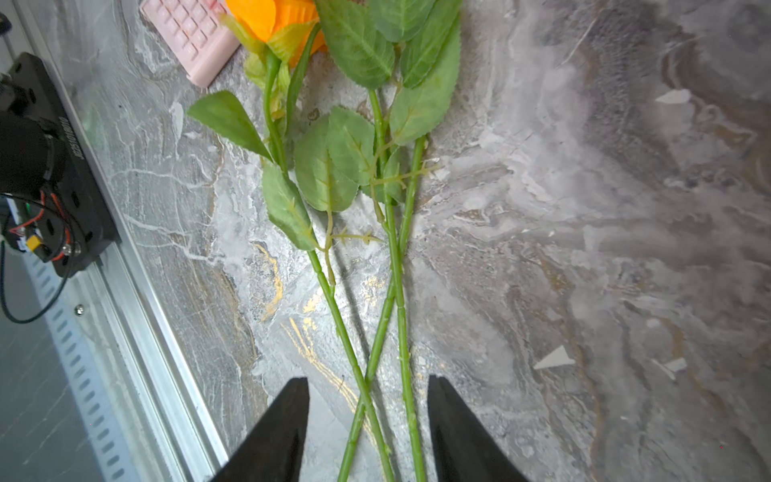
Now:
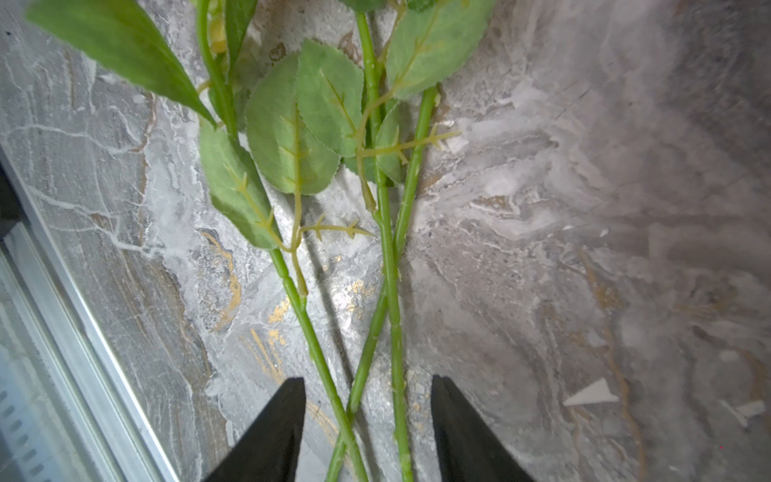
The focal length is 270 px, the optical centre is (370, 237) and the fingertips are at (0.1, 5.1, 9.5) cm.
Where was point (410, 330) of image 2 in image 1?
[413, 313]
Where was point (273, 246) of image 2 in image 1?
[311, 248]
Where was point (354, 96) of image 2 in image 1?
[368, 143]
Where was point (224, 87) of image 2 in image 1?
[279, 141]
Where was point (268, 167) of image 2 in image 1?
[308, 193]
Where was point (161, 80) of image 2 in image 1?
[249, 141]
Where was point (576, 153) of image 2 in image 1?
[527, 177]
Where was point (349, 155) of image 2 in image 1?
[364, 183]
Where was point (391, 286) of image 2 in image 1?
[397, 280]
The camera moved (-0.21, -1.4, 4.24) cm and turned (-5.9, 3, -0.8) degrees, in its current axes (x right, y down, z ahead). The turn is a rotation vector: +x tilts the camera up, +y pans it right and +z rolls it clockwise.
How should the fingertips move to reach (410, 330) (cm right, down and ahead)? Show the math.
In image 1: (413, 313)
Lens distortion: small
Without the rotation = (413, 313) rotated by (5.9, -3, 0.8) degrees = (397, 284)
Disparity in y = 284 - 330 = -46 px
Pixels from centre = 284 - 237 = 47 px
Depth = (focal length * move down - pixels from centre * move ahead) / disparity = (270 * (-1.4) - 47 * 4.24) / (-46) = (-378 - 199.28) / (-46) = -577.28 / (-46) = 12.5 cm
Right of the camera: about 1.9 cm
Down from the camera: about 4.0 cm
From the fingertips = (right, down, depth) - fingertips = (1.9, 4.0, 12.5) - (0.1, 5.1, 9.5) = (1.8, -1.1, 3.0) cm
Would the fingertips close on that exact spot? no
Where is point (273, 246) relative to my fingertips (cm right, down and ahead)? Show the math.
In image 1: (311, 248)
Lens distortion: small
Without the rotation = (311, 248) rotated by (5.9, -3, 0.8) degrees = (296, 219)
Disparity in y = 219 - 246 = -27 px
Pixels from centre = 219 - 237 = -18 px
Depth = (focal length * move down - pixels from centre * move ahead) / disparity = (270 * (-1.4) - (-18) * 4.24) / (-27) = (-378 - (-76.32)) / (-27) = -301.68 / (-27) = 11.2 cm
Right of the camera = (x - centre x) * depth / focal length = (273 - 370) * 11.2 / 270 = -4.0 cm
Down from the camera = (y - centre y) * depth / focal length = (246 - 237) * 11.2 / 270 = 0.4 cm
From the fingertips = (right, down, depth) - fingertips = (-4.0, 0.4, 11.2) - (0.1, 5.1, 9.5) = (-4.1, -4.7, 1.7) cm
Would the fingertips close on that exact spot? no
